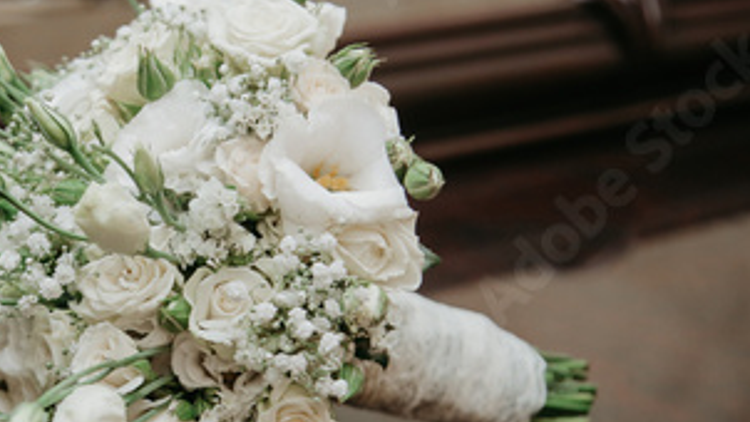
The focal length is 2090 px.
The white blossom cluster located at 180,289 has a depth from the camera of 32.3in.
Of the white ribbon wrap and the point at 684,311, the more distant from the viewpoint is the point at 684,311.
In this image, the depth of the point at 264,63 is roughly 32.8in.
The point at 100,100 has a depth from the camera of 34.0in.
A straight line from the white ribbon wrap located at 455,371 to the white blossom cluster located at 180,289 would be 6.4in long.
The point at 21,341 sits 33.4in from the camera.
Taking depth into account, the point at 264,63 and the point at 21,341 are 5.9in apart.
